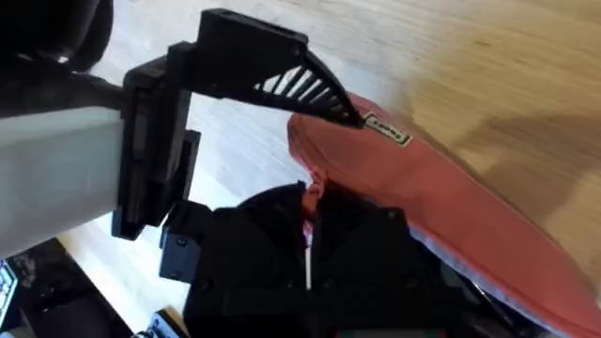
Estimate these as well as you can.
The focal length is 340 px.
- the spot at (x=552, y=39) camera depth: 25.0 cm.
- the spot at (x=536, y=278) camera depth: 20.5 cm.
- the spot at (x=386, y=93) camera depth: 30.9 cm.
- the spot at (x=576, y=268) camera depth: 24.6 cm.
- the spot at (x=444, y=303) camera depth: 10.2 cm.
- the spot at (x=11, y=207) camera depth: 13.7 cm.
